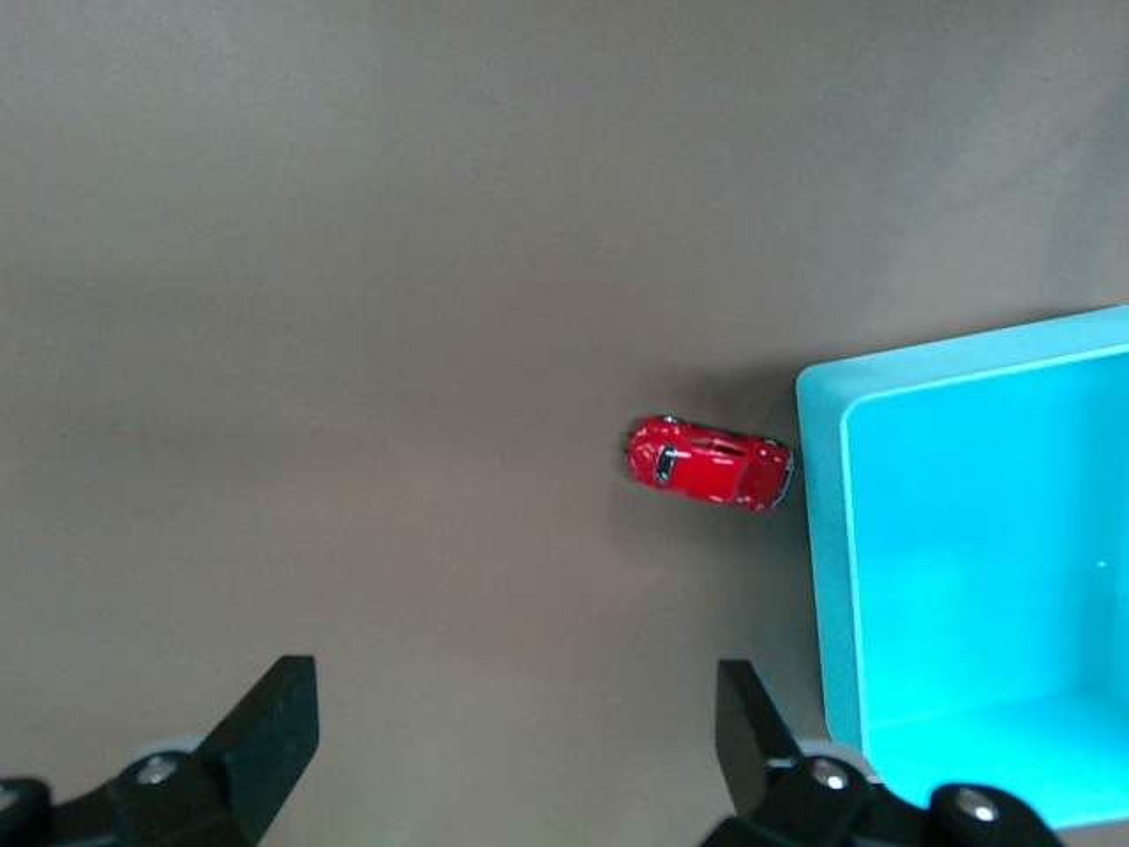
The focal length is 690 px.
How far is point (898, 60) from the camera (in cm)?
38.7
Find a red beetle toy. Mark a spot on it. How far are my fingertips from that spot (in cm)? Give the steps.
Where the fingertips would meet: pixel (523, 674), depth ≈ 16.4 cm
Red beetle toy: pixel (708, 464), depth ≈ 43.1 cm
Ahead = object depth - fingertip depth = 43.1 - 16.4 = 26.7 cm
Right of the fingertips ≈ 9.9 cm
Down from the fingertips ≈ -3.5 cm
Straight-line distance = √(ahead² + right² + down²) = √(26.7² + 9.9² + (-3.5)²) = 28.7 cm
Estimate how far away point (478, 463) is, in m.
0.461
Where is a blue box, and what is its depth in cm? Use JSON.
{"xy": [821, 563], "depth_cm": 45.3}
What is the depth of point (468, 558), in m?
0.484
